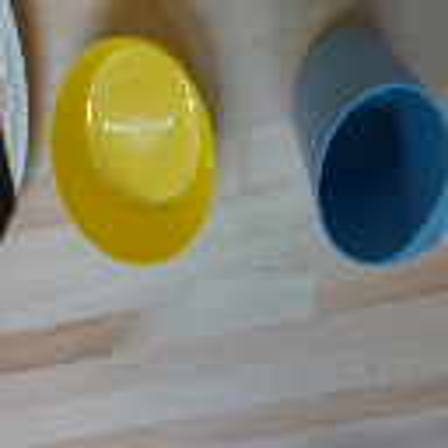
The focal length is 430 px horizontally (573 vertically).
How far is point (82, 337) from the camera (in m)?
0.416
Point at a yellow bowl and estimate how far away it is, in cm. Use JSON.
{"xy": [134, 148], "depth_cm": 35.3}
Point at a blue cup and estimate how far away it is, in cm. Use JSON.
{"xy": [372, 141], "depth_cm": 34.8}
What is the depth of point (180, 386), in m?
0.438
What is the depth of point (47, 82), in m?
0.337
